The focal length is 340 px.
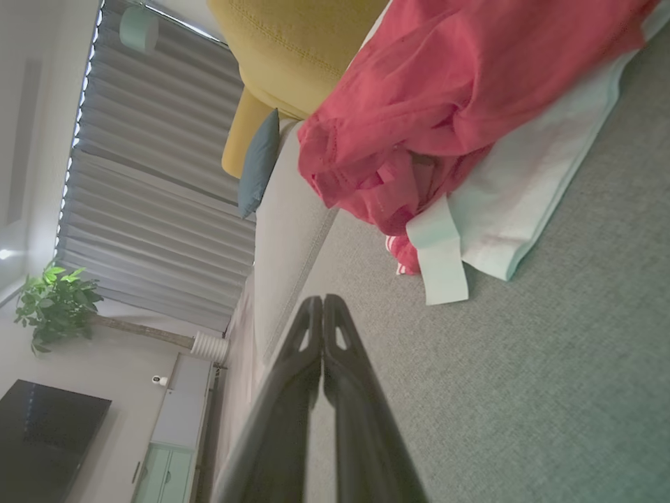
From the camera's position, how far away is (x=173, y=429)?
2.407m

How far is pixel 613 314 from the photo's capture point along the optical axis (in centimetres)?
12.4

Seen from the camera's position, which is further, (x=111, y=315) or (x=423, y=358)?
(x=111, y=315)

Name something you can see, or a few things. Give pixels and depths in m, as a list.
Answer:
- leafy plant [56,304]: 2.966 m
- garment [451,105]: 0.149 m
- dark screen [26,439]: 2.110 m

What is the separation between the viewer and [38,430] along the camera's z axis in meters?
2.200

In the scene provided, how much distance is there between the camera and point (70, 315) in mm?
3064

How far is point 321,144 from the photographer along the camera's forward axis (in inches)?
7.19

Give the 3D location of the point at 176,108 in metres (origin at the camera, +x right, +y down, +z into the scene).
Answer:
(-1.578, -1.417, 3.450)

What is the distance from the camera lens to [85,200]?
11.710 feet

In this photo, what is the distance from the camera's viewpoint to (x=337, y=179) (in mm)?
196

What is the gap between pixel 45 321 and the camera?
291.6cm

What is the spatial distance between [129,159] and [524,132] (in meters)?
4.105

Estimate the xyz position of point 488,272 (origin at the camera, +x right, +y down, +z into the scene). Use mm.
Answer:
(74, 11, 170)

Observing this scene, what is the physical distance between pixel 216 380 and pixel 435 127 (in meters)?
3.749

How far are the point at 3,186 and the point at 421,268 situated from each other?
13.721 feet

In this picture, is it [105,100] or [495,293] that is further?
[105,100]

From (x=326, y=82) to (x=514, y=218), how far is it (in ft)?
1.552

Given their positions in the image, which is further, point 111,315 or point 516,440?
point 111,315
